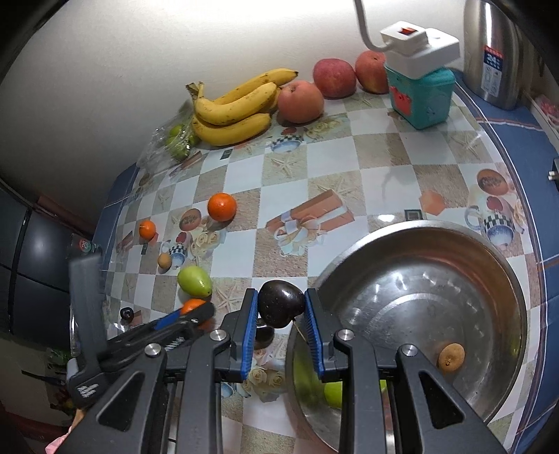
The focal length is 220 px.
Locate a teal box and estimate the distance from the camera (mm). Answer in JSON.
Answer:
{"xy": [421, 96], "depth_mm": 167}

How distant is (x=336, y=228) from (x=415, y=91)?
0.645ft

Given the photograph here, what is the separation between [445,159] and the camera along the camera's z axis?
0.190m

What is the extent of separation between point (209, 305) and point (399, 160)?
0.915 feet

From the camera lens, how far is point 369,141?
0.241 m

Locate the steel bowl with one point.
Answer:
(507,279)

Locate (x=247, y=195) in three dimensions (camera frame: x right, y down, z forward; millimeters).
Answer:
(-43, -63, 293)

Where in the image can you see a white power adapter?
(419, 42)

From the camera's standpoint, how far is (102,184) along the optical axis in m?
0.680

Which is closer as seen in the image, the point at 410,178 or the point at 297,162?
the point at 410,178

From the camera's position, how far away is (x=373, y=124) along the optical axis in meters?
0.248

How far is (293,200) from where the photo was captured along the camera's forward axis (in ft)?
0.848

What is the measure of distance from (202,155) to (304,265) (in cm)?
31.3

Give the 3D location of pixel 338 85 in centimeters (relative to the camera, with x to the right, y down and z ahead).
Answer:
(9.4, -24.5, 26.5)

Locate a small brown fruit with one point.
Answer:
(451, 356)

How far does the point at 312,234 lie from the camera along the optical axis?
233 mm

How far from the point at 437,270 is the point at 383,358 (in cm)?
15.0

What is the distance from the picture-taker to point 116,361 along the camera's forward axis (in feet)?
0.321

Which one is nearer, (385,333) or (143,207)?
(385,333)

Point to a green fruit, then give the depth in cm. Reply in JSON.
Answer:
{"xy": [334, 394], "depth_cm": 13.9}

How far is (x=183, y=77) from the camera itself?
1.123 ft

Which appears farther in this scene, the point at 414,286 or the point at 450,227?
the point at 414,286

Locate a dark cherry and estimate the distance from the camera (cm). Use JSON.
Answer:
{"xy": [280, 303], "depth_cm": 11.6}
